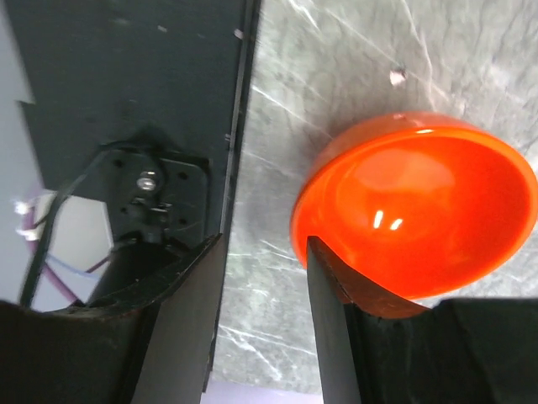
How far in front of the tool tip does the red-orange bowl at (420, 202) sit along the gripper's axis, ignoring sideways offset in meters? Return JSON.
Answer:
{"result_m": 0.041}
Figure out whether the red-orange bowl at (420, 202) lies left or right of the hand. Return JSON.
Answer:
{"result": "right"}
